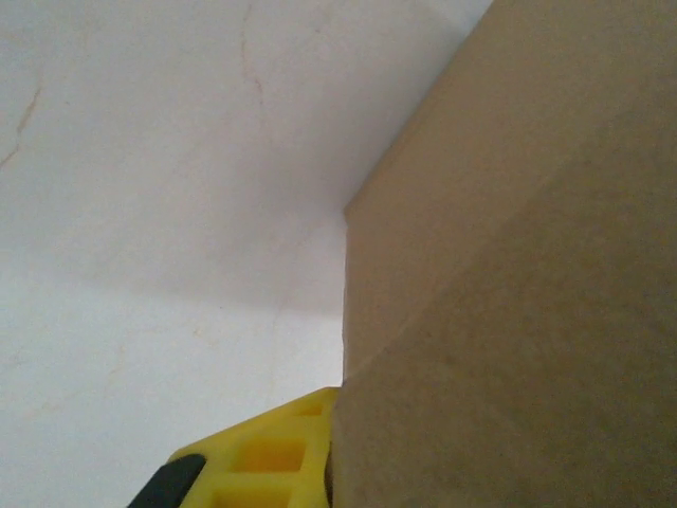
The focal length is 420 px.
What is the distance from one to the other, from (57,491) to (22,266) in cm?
13.7

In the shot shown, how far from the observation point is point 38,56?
7.99 inches

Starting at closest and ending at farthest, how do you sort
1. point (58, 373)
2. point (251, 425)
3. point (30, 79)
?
point (251, 425)
point (30, 79)
point (58, 373)

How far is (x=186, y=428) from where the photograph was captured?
0.252 m

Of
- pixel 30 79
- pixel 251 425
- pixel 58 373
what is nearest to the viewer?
pixel 251 425

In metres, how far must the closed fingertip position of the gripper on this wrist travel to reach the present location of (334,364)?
0.172

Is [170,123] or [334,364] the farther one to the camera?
[334,364]

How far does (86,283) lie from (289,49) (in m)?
0.169

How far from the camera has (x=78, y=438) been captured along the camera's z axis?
24.1cm

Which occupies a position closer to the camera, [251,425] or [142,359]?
[251,425]

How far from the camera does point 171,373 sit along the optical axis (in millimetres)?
244

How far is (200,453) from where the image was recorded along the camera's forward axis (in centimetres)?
6.4

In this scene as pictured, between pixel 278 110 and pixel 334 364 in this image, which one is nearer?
pixel 278 110

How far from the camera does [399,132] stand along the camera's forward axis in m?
0.242

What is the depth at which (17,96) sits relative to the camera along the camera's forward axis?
0.670 feet

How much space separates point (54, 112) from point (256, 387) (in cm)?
18.6

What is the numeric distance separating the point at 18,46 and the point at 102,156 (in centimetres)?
6.1

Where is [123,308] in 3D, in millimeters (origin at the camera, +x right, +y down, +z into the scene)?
(-121, 31, 232)

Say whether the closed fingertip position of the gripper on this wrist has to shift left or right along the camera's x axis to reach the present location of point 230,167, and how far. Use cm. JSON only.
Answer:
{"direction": "left", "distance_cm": 6.2}

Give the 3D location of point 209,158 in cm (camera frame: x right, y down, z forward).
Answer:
(-7.0, -5.2, 22.6)

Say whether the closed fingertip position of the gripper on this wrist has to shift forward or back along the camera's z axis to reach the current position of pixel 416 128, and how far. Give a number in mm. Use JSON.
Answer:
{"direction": "forward", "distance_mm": 122}

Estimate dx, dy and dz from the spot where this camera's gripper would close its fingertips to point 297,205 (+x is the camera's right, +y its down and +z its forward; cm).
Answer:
(-2.5, -6.2, 14.7)

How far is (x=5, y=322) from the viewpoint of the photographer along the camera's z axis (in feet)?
0.729

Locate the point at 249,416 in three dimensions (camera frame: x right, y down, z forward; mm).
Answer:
(-56, 102, 258)

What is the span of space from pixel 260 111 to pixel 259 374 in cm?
15.4

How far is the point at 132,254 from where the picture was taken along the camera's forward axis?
0.228m

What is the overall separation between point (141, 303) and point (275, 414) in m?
0.186
